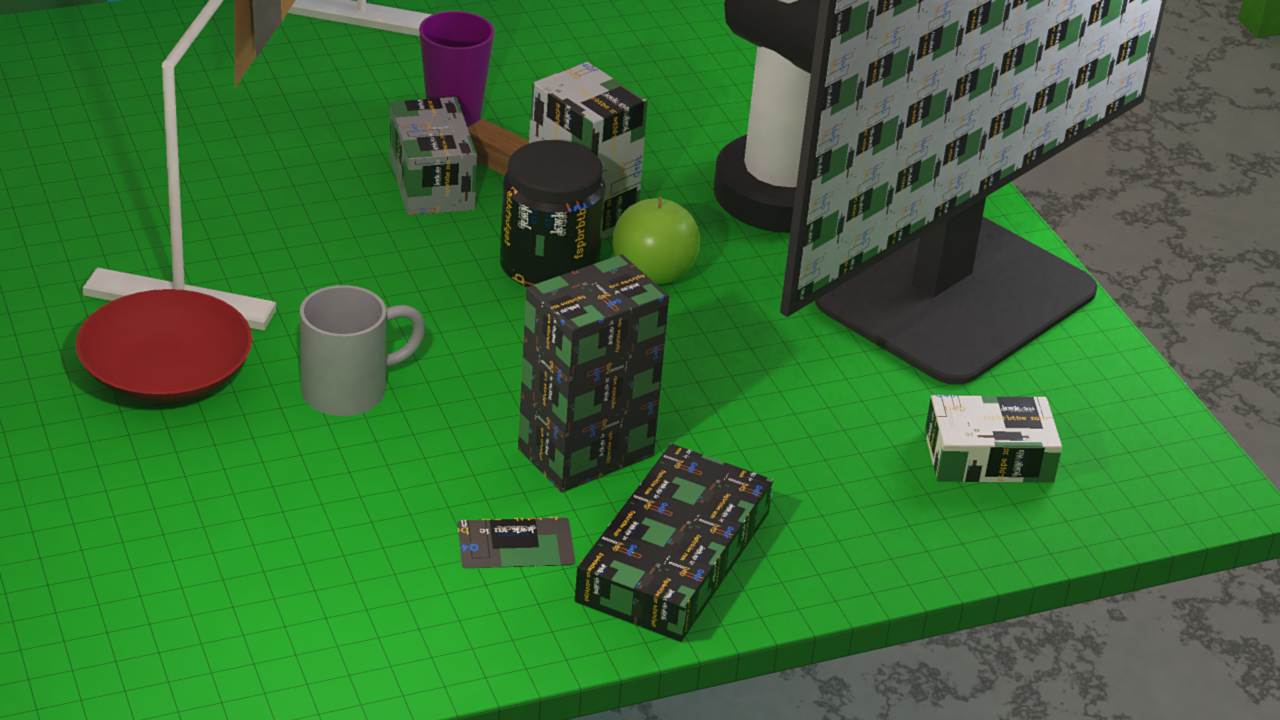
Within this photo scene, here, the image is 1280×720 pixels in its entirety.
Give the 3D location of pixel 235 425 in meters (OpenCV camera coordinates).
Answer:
(-0.322, 0.052, 2.004)

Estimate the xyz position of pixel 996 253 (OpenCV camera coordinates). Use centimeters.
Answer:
(31.9, -9.5, 225.5)

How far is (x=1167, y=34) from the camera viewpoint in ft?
14.654

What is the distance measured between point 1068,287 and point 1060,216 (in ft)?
5.866

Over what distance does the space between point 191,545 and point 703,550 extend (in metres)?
0.384

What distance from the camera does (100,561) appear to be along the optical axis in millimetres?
1868

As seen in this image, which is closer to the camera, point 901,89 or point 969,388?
point 901,89

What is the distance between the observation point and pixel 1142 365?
215.4 centimetres

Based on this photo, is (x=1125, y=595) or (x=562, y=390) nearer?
(x=562, y=390)

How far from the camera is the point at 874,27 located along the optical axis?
1887 mm

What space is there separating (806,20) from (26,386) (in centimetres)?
71.7

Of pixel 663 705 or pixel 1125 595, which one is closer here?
pixel 663 705

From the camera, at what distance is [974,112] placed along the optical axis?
2.067 metres

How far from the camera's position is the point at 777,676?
10.219 feet

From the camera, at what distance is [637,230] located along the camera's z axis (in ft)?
7.070

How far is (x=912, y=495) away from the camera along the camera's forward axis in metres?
1.995

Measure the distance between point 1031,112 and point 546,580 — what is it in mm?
609
